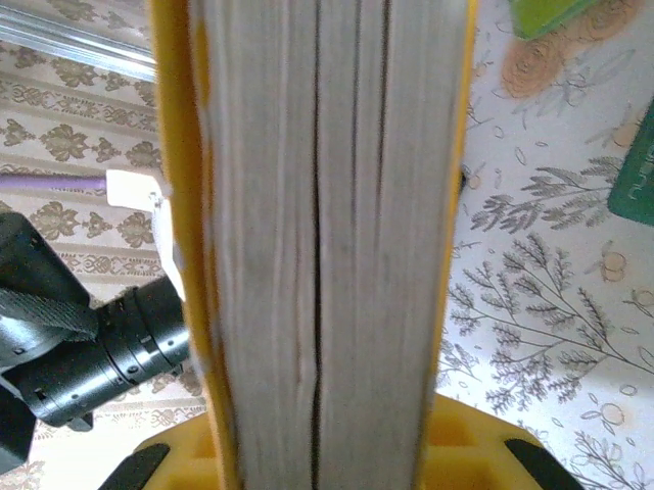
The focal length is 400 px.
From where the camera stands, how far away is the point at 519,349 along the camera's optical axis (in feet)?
0.73

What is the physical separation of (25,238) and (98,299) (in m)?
0.60

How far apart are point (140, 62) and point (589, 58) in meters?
0.78

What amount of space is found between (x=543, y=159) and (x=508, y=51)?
0.08 metres

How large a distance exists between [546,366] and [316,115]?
0.690ft

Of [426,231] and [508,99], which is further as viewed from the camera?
[508,99]

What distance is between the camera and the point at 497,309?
23.9 centimetres

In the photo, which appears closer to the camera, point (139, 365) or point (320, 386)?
point (320, 386)

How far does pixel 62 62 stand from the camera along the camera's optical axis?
2.341 ft

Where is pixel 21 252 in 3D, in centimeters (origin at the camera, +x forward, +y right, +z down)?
(19.0, -14.8, 0.4)

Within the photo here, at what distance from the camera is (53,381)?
21.9cm

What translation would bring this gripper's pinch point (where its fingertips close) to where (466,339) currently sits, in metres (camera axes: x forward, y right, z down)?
(0.163, 0.087, 0.026)

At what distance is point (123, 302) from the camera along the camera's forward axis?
9.52 inches

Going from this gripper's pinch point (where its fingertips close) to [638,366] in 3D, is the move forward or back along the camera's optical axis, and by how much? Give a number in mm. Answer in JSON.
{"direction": "forward", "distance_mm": 81}

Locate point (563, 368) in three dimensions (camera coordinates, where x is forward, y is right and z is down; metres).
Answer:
(0.201, 0.119, 0.063)

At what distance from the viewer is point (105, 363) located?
22.7 cm

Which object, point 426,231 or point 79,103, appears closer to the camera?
point 426,231

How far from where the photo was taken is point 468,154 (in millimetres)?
270

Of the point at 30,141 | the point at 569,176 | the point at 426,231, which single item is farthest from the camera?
the point at 30,141

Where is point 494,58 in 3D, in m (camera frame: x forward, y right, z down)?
(0.258, 0.107, -0.122)

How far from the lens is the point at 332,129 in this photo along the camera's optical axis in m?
0.05

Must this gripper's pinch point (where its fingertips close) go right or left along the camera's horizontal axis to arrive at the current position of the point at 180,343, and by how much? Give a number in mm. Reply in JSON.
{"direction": "left", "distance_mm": 91}

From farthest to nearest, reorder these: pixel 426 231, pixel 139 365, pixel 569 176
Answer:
pixel 139 365
pixel 569 176
pixel 426 231

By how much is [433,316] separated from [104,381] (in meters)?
0.23

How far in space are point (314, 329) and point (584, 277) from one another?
18.9 cm

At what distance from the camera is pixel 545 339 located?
211mm

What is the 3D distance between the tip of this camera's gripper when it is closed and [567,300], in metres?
0.16
